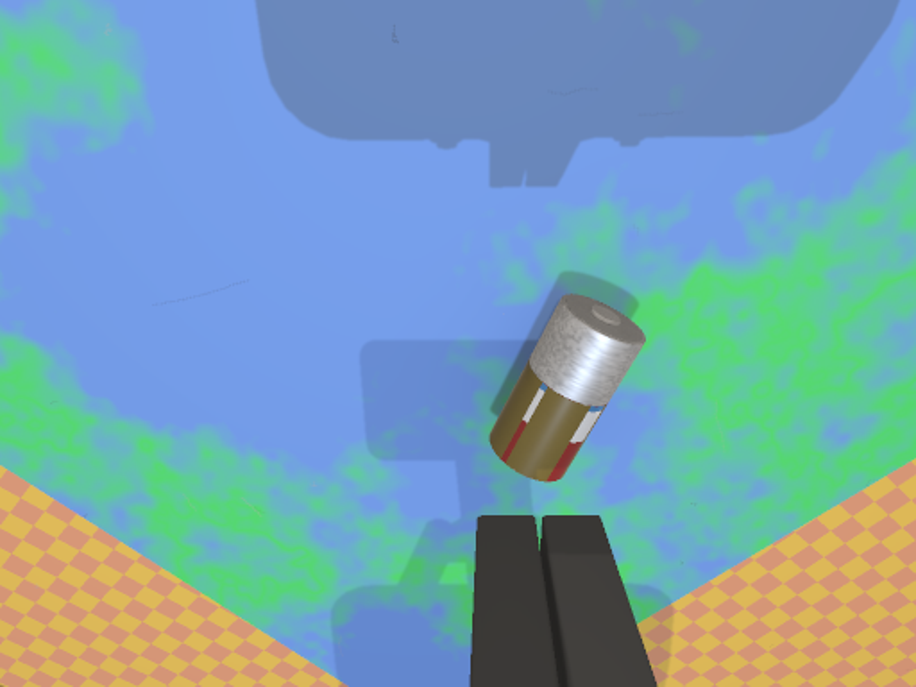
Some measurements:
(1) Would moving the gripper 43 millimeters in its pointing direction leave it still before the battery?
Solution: Yes
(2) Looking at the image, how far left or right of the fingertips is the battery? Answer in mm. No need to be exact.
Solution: Right by 18 millimeters
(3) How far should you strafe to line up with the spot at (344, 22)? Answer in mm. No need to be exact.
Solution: Left by 39 millimeters
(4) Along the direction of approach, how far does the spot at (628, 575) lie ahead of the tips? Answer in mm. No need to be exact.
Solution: 111 millimeters
